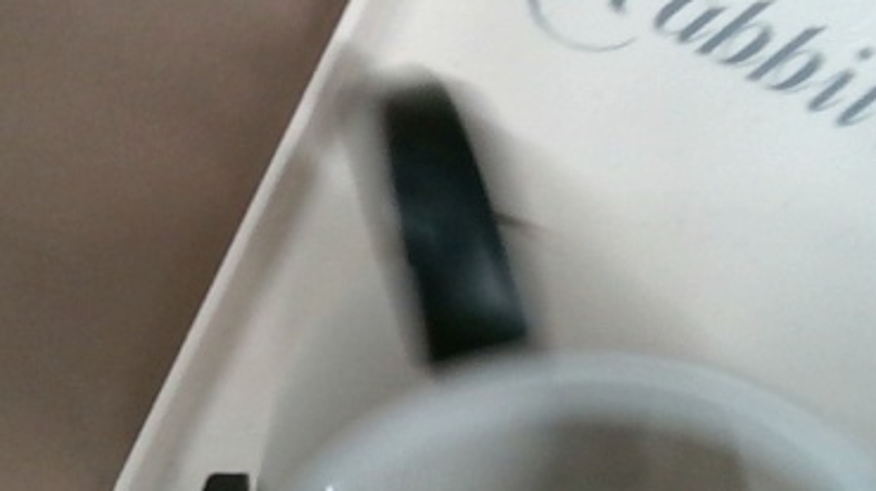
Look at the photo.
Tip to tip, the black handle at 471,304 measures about 4.2 centimeters.
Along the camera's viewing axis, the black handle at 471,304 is 12.6 centimeters out.
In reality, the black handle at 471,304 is 1.3 centimeters wide.
